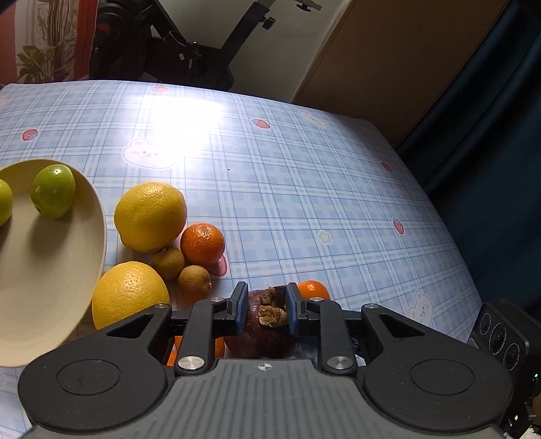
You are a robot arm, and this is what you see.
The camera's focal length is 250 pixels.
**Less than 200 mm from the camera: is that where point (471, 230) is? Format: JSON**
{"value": false}

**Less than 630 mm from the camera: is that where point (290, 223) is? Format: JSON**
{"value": true}

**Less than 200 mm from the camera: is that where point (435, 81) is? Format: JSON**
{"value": false}

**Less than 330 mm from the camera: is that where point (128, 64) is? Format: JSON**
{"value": false}

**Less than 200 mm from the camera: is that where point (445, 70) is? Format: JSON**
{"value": false}

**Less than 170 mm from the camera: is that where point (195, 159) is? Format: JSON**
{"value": false}

